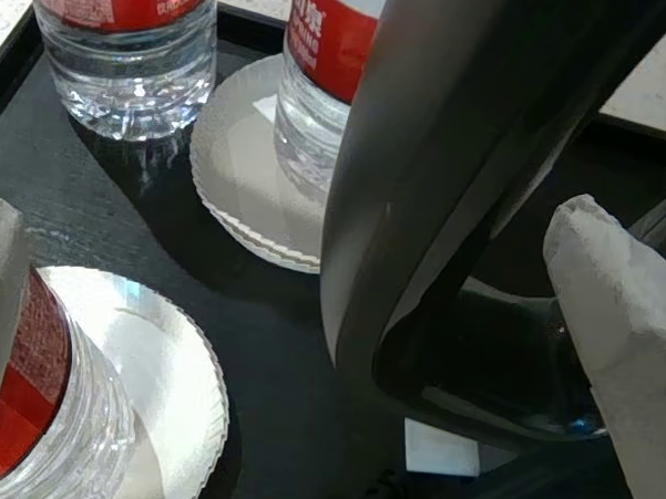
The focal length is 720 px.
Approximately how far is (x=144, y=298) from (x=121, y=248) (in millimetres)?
30

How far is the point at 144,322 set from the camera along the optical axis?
0.210 metres

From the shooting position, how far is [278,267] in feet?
0.794

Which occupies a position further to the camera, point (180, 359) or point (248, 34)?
point (248, 34)

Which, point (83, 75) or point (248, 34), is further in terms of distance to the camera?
point (248, 34)

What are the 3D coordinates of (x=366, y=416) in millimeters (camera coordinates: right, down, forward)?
(10, 52, 223)

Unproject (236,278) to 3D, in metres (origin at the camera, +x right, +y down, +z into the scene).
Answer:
(-0.033, 0.010, 0.239)

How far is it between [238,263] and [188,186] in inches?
1.39

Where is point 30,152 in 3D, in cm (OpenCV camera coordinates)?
(-11.2, -3.6, 25.1)

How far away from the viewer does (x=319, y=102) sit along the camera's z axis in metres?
0.209

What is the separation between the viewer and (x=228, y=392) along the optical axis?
0.723ft

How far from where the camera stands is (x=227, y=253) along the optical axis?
0.795 feet

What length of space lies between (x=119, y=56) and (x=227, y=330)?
94 mm

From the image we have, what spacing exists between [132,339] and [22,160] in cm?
9.1

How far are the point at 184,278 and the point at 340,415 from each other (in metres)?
0.068

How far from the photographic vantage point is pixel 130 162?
254 millimetres

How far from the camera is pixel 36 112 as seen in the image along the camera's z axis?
0.261 metres

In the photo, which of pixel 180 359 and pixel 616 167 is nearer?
pixel 180 359

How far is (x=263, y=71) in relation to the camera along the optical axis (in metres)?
0.267

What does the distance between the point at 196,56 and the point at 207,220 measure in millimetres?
56

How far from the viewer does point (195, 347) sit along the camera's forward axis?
211mm
